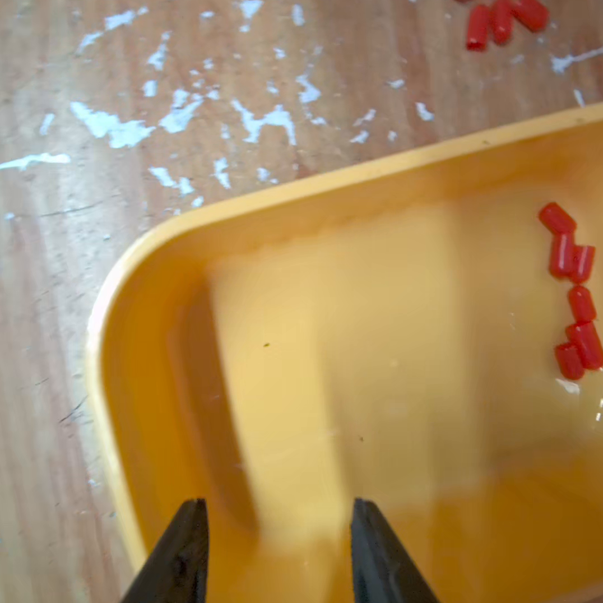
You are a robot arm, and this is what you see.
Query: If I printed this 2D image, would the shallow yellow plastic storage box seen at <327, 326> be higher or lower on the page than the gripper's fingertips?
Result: higher
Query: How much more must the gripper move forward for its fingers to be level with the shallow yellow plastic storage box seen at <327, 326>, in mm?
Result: around 110 millimeters
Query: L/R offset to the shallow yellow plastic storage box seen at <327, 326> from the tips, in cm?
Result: right by 1.8 centimeters
